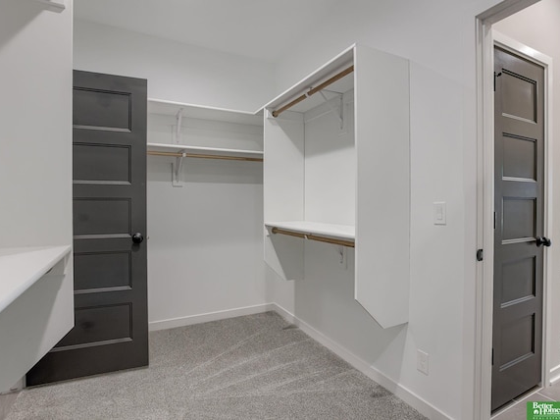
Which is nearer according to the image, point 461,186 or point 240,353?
point 461,186

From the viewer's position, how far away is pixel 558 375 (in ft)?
7.07

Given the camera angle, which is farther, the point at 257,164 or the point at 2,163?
the point at 257,164

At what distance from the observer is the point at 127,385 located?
2142 millimetres

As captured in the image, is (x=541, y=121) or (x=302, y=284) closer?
(x=541, y=121)

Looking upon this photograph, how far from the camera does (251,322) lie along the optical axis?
3.22 m

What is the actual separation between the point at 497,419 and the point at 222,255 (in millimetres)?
2467

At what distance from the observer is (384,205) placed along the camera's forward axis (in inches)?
69.4

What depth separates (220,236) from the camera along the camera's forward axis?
10.9ft

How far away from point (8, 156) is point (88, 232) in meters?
1.23

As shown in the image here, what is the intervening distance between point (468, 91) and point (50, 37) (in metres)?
1.76

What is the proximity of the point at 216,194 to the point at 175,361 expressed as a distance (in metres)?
1.54

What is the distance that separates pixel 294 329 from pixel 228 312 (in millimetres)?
741

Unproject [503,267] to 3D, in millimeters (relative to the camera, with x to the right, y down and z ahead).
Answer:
(1265, 324, 1842)

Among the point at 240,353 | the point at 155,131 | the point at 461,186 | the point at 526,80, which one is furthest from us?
the point at 155,131

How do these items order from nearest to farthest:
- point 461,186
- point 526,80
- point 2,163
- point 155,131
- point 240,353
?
point 2,163 < point 461,186 < point 526,80 < point 240,353 < point 155,131

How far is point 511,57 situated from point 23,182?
2.44 meters

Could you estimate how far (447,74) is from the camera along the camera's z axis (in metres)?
1.65

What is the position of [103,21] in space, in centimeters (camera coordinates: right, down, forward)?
(-146, -156, 273)

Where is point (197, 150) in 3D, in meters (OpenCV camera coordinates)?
(-0.73, -0.53, 2.91)

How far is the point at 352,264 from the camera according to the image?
2360 millimetres

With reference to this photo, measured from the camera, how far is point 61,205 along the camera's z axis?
1194mm

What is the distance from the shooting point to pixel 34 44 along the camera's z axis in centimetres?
115
